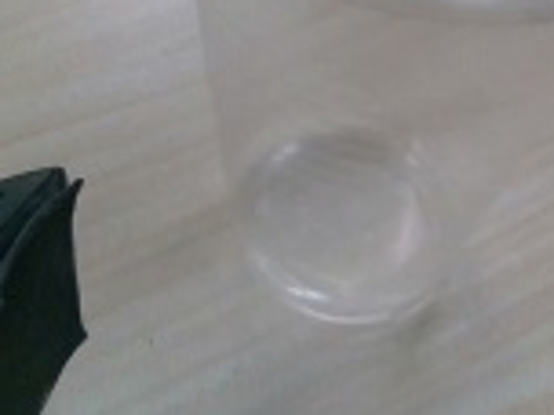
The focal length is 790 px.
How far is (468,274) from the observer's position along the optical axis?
0.547ft

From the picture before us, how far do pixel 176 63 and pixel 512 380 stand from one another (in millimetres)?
106

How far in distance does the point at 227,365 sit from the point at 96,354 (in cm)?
2.5

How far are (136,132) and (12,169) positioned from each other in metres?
0.028

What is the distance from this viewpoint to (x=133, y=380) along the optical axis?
0.150 metres

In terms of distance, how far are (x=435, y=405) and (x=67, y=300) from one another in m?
0.082

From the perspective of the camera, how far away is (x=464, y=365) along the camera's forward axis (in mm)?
156

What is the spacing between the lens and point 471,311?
16.2cm

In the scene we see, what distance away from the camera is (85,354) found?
152mm

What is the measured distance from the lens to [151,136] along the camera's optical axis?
0.594ft

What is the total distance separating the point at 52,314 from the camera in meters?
0.091

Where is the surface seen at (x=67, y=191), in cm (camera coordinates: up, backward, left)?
(0.2, -9.6, 2.5)

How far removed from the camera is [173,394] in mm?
149

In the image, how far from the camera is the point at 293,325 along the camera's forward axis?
158 millimetres

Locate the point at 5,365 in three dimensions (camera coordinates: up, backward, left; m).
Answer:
(-0.016, -0.080, 0.027)

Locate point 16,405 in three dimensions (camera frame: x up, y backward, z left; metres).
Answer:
(-0.020, -0.083, 0.027)
